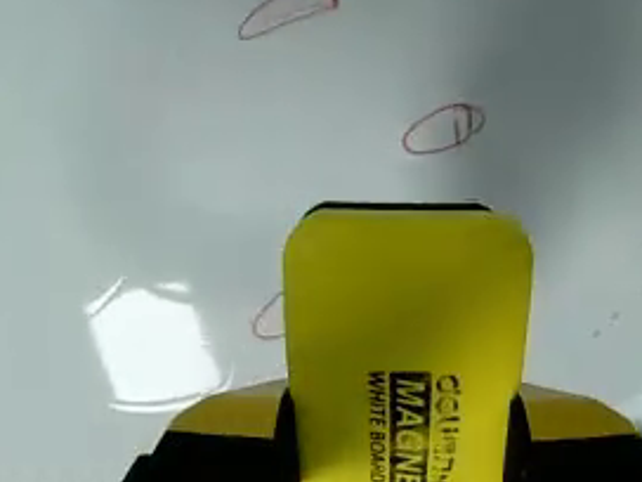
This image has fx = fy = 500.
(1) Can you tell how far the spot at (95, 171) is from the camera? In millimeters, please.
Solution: 254 millimeters.
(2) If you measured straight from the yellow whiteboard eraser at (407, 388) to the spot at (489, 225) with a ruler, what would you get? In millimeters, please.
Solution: 34 millimeters.
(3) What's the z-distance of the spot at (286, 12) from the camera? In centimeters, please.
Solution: 23.9 centimeters.
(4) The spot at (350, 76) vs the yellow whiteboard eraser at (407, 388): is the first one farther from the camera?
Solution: Yep.
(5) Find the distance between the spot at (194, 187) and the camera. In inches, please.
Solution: 10.0 inches.
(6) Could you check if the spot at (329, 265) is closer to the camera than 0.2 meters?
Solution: Yep.
